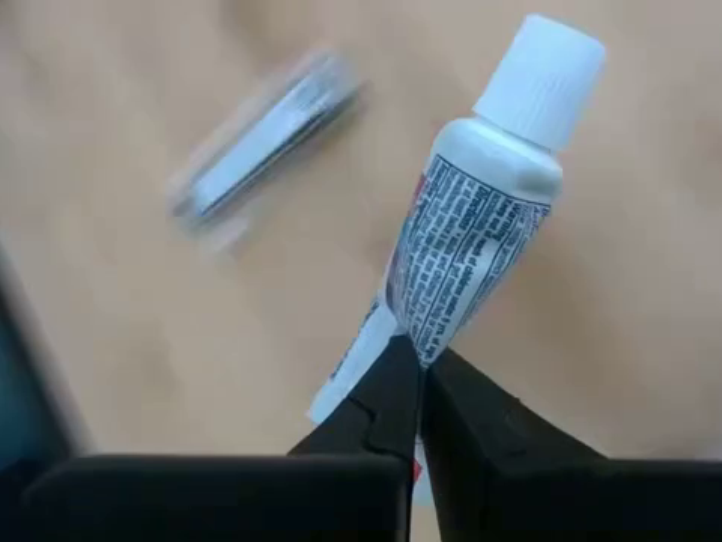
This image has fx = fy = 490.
**Question:** Depth ordering question: the surface at column 87, row 256 in front of the surface at column 273, row 285 relative to the camera? Write 1 for yes and 0 for no.
**Answer:** 0

**Question:** Length of the straight line joining the surface at column 485, row 475 and the surface at column 273, row 285?
**Answer:** 125 mm or so.

**Question:** Tell me how far into the scene the surface at column 402, row 128 sits, measured from the camera.
**Answer:** 157 mm, roughly.

**Question:** does the surface at column 706, row 131 sit further than 68 mm away from the lens
Write 1 for yes and 0 for no.
**Answer:** 1

**Question:** Depth of the surface at column 485, row 475 from the viewer?
**Answer:** Estimated at 61 mm.

**Question:** Need depth of the surface at column 181, row 306 from the camera.
**Answer:** The surface at column 181, row 306 sits about 188 mm away.

